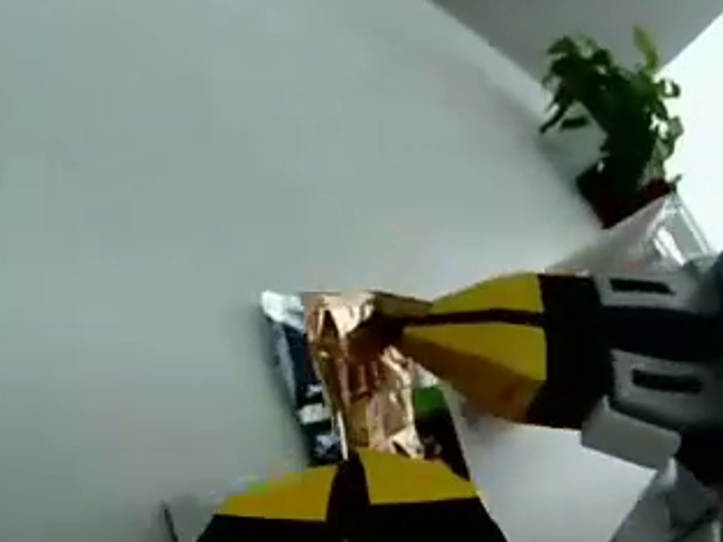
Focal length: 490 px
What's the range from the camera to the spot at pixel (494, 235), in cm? 52.1 cm from the camera.
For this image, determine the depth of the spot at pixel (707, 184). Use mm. Close to 1951 mm.
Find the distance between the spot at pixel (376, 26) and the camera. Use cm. Looks like 69.4 cm.
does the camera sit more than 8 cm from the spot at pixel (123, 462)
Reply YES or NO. YES
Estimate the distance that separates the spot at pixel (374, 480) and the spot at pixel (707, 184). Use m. That's roughly 2.563 m.
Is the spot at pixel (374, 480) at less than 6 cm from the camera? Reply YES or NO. NO
